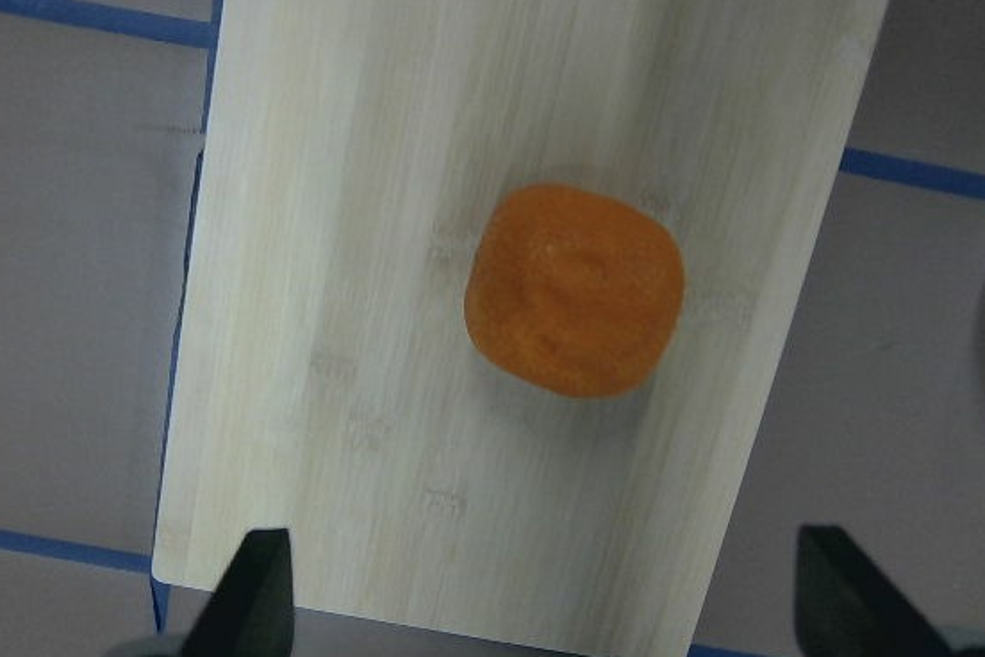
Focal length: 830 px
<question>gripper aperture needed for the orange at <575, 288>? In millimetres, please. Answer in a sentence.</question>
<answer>The breadth of the orange at <575, 288> is about 69 mm.</answer>
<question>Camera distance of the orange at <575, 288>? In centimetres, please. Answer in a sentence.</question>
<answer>The orange at <575, 288> has a depth from the camera of 26.2 cm.</answer>
